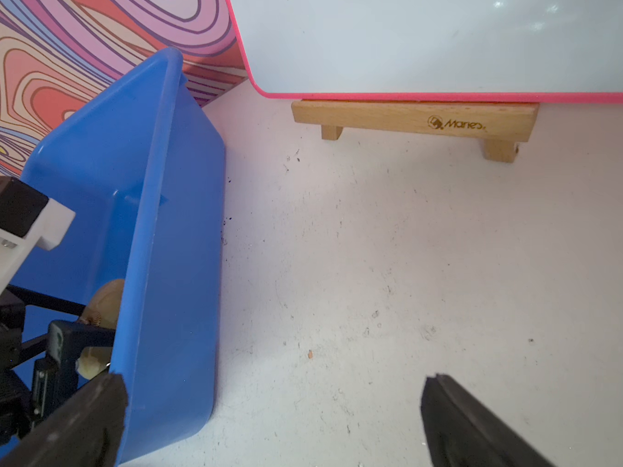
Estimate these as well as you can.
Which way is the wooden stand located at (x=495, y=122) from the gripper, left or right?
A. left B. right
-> B.
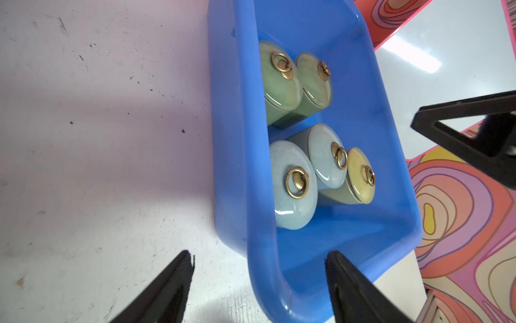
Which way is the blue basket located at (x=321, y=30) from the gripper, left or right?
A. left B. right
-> B.
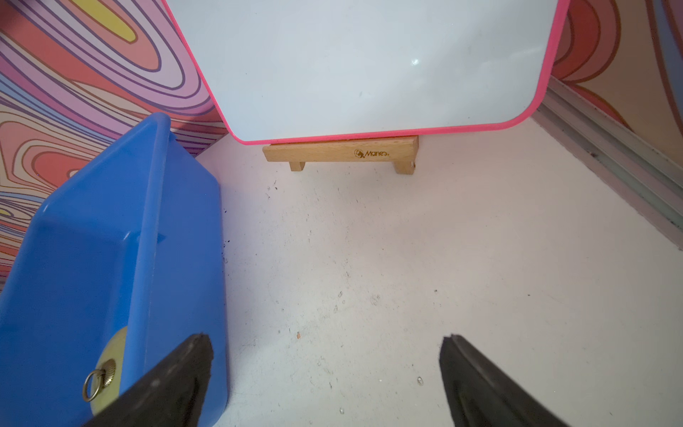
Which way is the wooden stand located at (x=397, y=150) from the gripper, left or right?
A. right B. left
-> A.
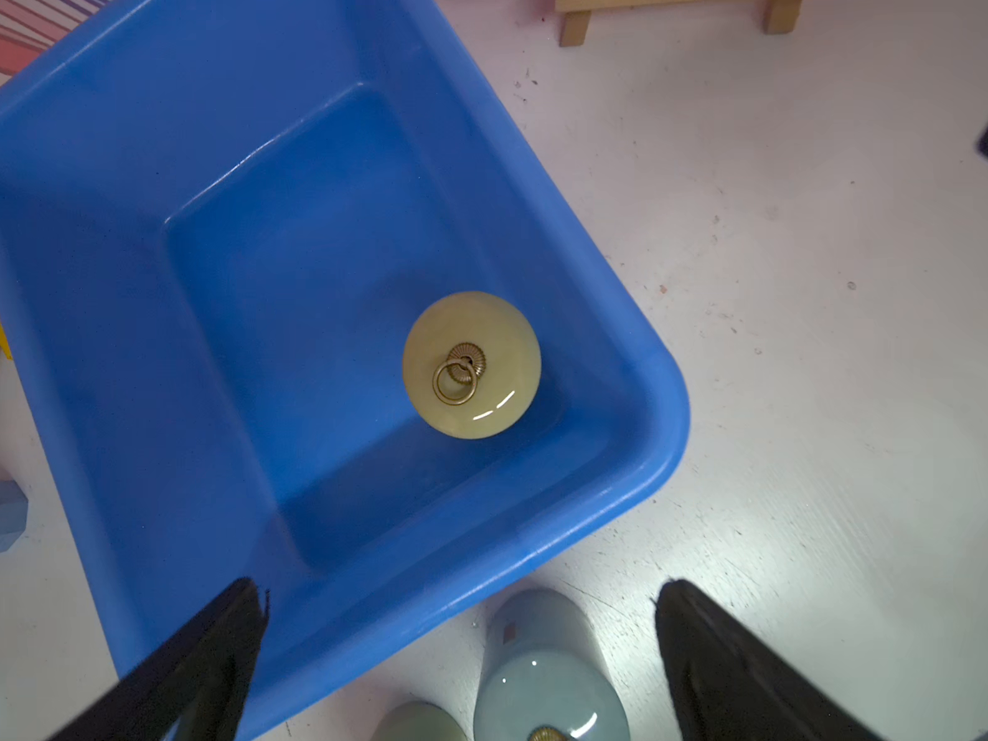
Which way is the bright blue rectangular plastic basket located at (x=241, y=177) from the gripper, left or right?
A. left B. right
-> A.
